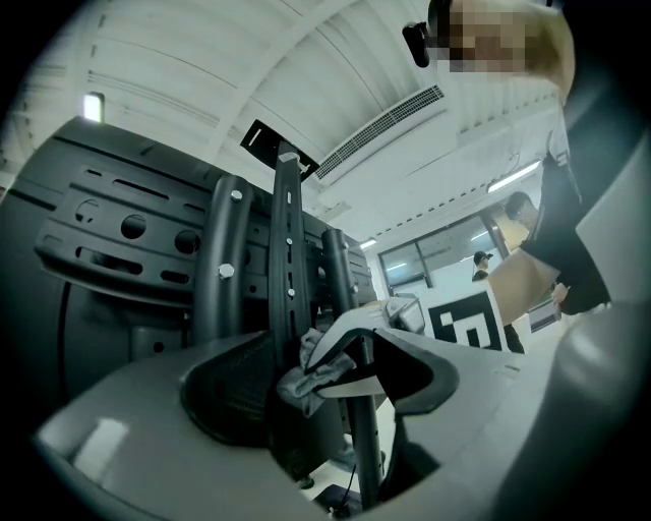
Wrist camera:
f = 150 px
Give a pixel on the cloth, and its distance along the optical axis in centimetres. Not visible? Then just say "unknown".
[306, 385], 12.9cm
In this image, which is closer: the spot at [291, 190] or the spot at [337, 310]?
spot at [337, 310]
